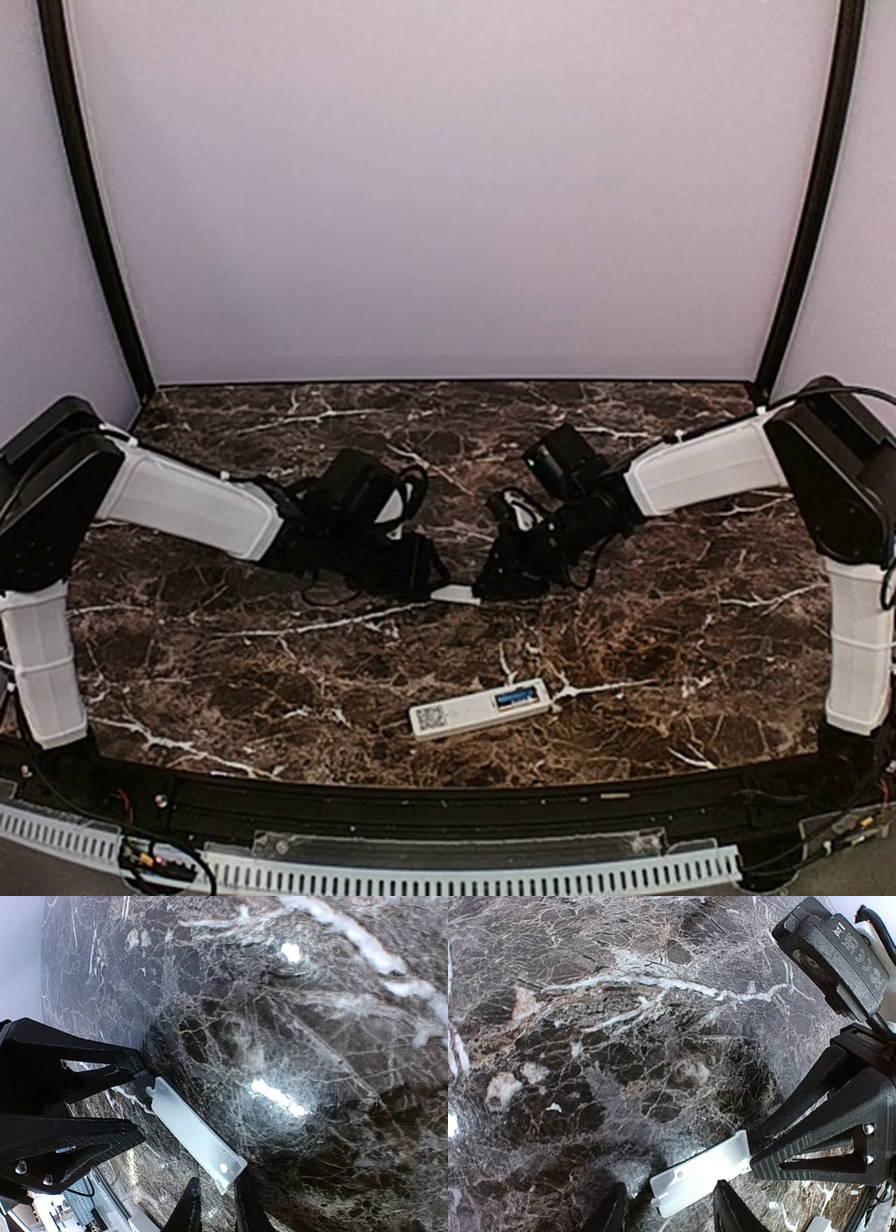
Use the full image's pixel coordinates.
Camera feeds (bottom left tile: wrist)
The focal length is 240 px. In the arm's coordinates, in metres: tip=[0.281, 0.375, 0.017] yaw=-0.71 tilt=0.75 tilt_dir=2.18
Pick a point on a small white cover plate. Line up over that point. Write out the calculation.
Small white cover plate: pixel (193, 1131)
Spot straight below the gripper: (228, 1177)
Error right in the image ≈ -0.021 m
Error up in the image ≈ 0.016 m
Image right, in the arm's axes = (cos(yaw), sin(yaw)) = (cos(-0.71), sin(-0.71)) = (0.758, -0.652)
Image up, in the arm's axes = (-sin(yaw), cos(yaw)) = (0.652, 0.758)
Move = error right × image right + error up × image up = -0.021 × (0.758, -0.652) + 0.016 × (0.652, 0.758) = (-0.005, 0.026) m
Target = tip + move = (0.281, 0.375) + (-0.005, 0.026) = (0.276, 0.401) m
Distance to move = √((-0.005)² + 0.026²) = 0.026 m
Lined up to begin with (within 0.02 m)? 0.026 ≥ 0.02, so no
